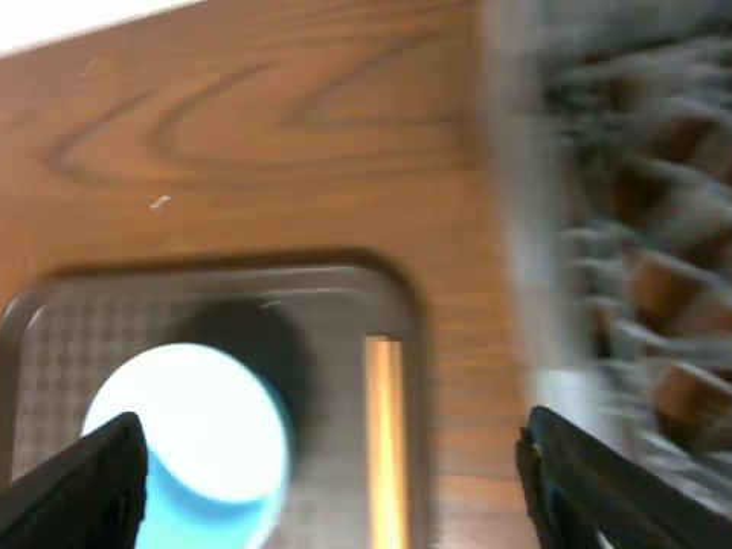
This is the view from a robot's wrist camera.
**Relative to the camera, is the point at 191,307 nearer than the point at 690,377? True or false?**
false

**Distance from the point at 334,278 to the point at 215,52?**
18.8 cm

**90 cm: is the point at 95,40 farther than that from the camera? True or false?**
false

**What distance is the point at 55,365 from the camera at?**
32.9 cm

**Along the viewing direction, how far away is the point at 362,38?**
32.2 cm

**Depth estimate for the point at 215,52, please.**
34.2 cm

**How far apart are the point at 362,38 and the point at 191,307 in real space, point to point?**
20.8 cm

